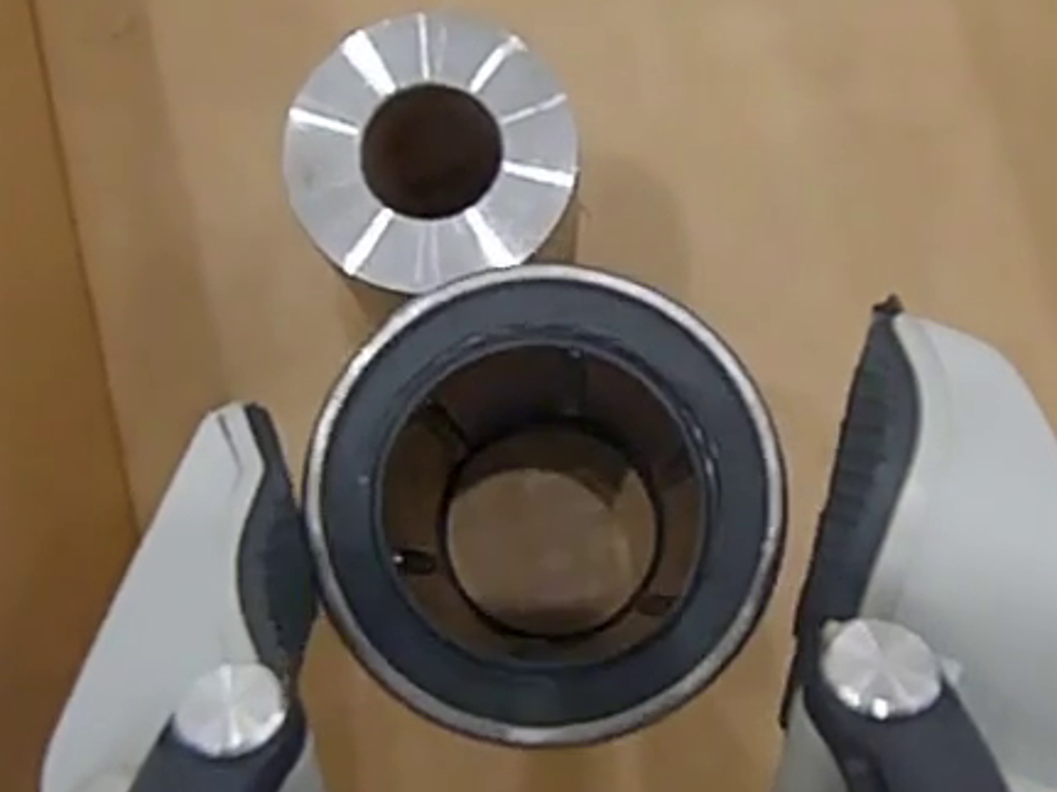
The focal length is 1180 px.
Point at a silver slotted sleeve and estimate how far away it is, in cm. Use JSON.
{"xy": [432, 140], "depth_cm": 15.6}
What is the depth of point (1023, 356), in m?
0.194
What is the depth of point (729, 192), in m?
0.198
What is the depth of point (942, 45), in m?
0.202
